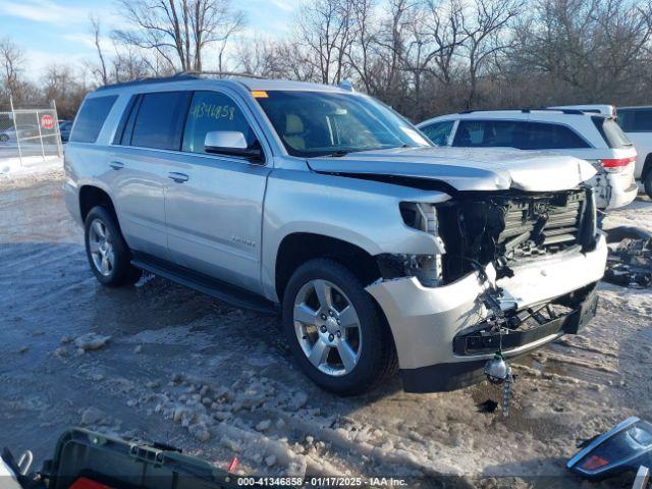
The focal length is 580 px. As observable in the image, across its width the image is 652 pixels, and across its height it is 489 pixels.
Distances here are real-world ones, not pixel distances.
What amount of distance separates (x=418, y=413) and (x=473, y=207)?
1276 mm

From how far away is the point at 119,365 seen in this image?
416 cm

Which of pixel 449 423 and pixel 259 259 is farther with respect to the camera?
pixel 259 259

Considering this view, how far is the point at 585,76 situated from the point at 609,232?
75.8ft

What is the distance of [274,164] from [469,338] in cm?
173

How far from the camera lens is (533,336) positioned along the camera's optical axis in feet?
10.9

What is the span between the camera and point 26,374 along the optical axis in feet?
13.3

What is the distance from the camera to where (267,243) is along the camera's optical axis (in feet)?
12.7

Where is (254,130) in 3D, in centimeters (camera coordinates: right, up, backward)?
(-51, 81, -414)

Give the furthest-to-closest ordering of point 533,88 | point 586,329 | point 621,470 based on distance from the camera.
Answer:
point 533,88
point 586,329
point 621,470

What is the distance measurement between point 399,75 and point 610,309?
3169 cm

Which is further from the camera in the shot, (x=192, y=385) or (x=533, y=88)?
(x=533, y=88)

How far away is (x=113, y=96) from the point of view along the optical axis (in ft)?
19.1

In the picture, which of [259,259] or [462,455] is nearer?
[462,455]

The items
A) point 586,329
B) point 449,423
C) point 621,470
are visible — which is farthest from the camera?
point 586,329

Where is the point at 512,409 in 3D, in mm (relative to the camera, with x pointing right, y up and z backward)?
(1133, -997, -3502)

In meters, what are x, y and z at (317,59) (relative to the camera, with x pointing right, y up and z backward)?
(-0.59, 12.57, -39.28)

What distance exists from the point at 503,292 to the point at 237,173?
6.56 ft

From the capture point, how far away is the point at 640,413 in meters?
3.43

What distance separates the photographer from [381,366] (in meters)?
3.29

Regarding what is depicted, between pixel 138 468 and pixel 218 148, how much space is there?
7.65 ft

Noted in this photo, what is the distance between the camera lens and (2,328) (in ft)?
16.2

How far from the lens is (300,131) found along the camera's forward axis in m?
4.23
